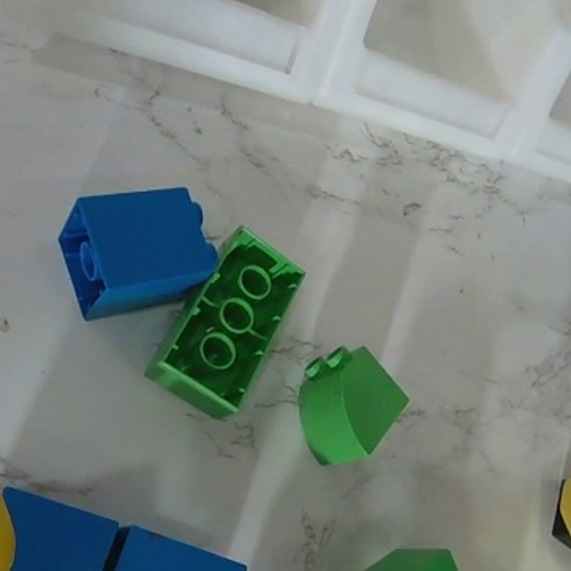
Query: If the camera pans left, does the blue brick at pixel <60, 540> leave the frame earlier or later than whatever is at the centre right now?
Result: later
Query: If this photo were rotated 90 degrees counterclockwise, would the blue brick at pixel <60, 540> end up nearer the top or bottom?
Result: bottom
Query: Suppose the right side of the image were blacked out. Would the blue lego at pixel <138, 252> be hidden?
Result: no
